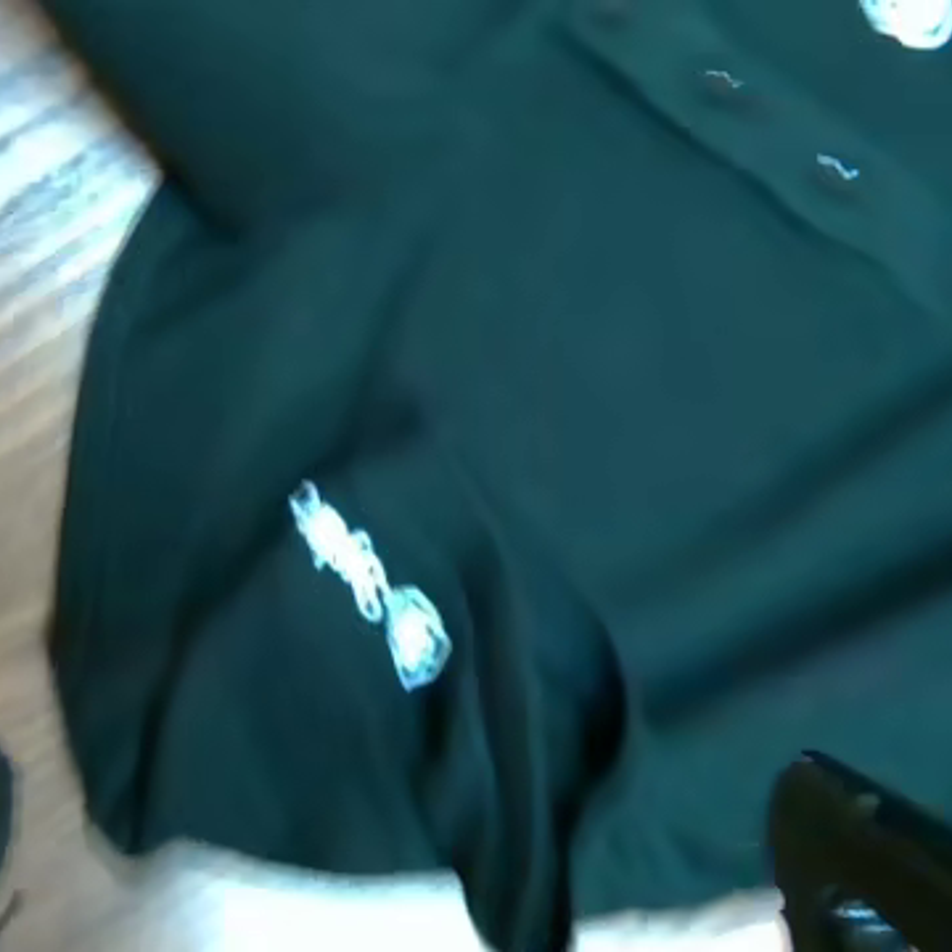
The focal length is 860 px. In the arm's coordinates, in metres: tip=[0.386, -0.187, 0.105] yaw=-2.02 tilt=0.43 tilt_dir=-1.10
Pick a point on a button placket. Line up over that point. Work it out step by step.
Button placket: at (778, 133)
Going straight down, the gripper lands at: (272, 574)
Error right in the image ≈ 0.134 m
Error up in the image ≈ 0.109 m
Image right, in the arm's axes = (cos(yaw), sin(yaw)) = (cos(-2.02), sin(-2.02)) = (-0.434, -0.901)
Image up, in the arm's axes = (-sin(yaw), cos(yaw)) = (0.901, -0.434)
Move = error right * image right + error up * image up = 0.134 * (-0.434, -0.901) + 0.109 * (0.901, -0.434) = (0.040, -0.168) m
Goal = tip + move = (0.386, -0.187) + (0.040, -0.168) = (0.426, -0.355) m
Distance to move = sqrt(0.040^2 + (-0.168)^2) = 0.173 m
Lined up before the move (within 0.02 m)? 0.173 >= 0.02, so no
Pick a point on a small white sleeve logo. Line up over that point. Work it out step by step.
Small white sleeve logo: at (371, 588)
Going straight down, the gripper lands at: (272, 574)
Error right in the image ≈ 0.021 m
Error up in the image ≈ -0.003 m
Image right, in the arm's axes = (cos(yaw), sin(yaw)) = (cos(-2.02), sin(-2.02)) = (-0.434, -0.901)
Image up, in the arm's axes = (-sin(yaw), cos(yaw)) = (0.901, -0.434)
Move = error right * image right + error up * image up = 0.021 * (-0.434, -0.901) + (-0.003) * (0.901, -0.434) = (-0.012, -0.018) m
Goal = tip + move = (0.386, -0.187) + (-0.012, -0.018) = (0.374, -0.205) m
Distance to move = sqrt((-0.012)^2 + (-0.018)^2) = 0.022 m
Lined up before the move (within 0.02 m)? 0.022 >= 0.02, so no
